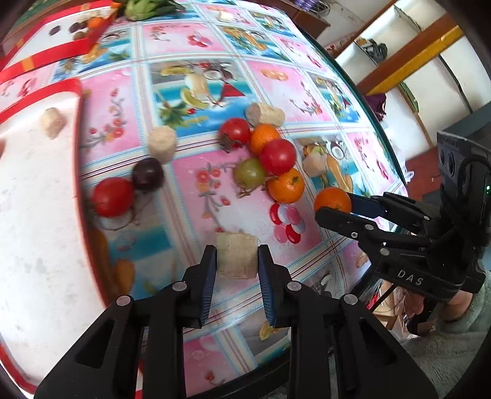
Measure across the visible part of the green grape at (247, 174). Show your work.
True span: about 2.7 cm
Edge pixels: (241, 161), (255, 189)
Span in pixels = sqrt((255 - 241)^2 + (189 - 161)^2) = 31 px
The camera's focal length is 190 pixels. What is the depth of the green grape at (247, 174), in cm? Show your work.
Depth = focal length * true span / span in pixels = 190 * 2.7 / 31 = 16.5 cm
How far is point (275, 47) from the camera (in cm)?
29.2
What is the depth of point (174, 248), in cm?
14.1
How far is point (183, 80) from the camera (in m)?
0.186
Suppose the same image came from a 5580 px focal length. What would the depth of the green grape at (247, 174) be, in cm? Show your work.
Depth = focal length * true span / span in pixels = 5580 * 2.7 / 31 = 486.0 cm
